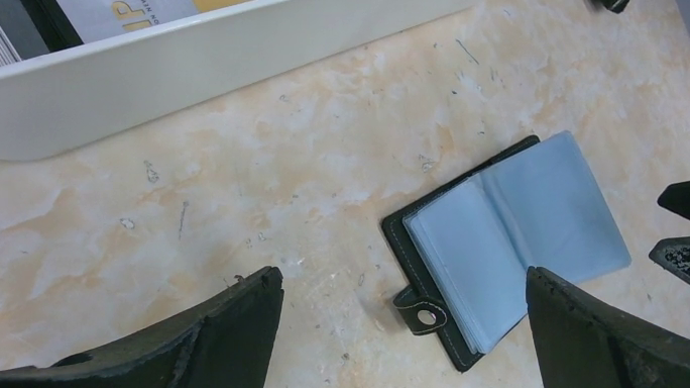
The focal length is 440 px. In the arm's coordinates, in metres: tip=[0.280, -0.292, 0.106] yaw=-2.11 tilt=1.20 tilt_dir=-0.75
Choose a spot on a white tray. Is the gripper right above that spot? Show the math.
White tray: at (64, 98)
Where the gripper would land: (317, 302)
Error right in the image ≈ -0.110 m
Error up in the image ≈ 0.055 m
Image right, in the arm's axes = (cos(yaw), sin(yaw)) = (cos(-2.11), sin(-2.11)) = (-0.513, -0.858)
Image up, in the arm's axes = (-sin(yaw), cos(yaw)) = (0.858, -0.513)
Move = error right * image right + error up * image up = -0.110 * (-0.513, -0.858) + 0.055 * (0.858, -0.513) = (0.104, 0.066) m
New position = tip + move = (0.280, -0.292) + (0.104, 0.066) = (0.384, -0.226) m
Length of the move = sqrt(0.104^2 + 0.066^2) = 0.123 m
Lined up (within 0.02 m)? 0.123 >= 0.02, so no
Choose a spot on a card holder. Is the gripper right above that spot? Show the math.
Card holder: at (421, 305)
Where the gripper would land: (317, 302)
Error right in the image ≈ 0.043 m
Error up in the image ≈ -0.002 m
Image right, in the arm's axes = (cos(yaw), sin(yaw)) = (cos(-2.11), sin(-2.11)) = (-0.513, -0.858)
Image up, in the arm's axes = (-sin(yaw), cos(yaw)) = (0.858, -0.513)
Move = error right * image right + error up * image up = 0.043 * (-0.513, -0.858) + (-0.002) * (0.858, -0.513) = (-0.024, -0.036) m
New position = tip + move = (0.280, -0.292) + (-0.024, -0.036) = (0.256, -0.328) m
Length of the move = sqrt((-0.024)^2 + (-0.036)^2) = 0.043 m
Lined up (within 0.02 m)? 0.043 >= 0.02, so no
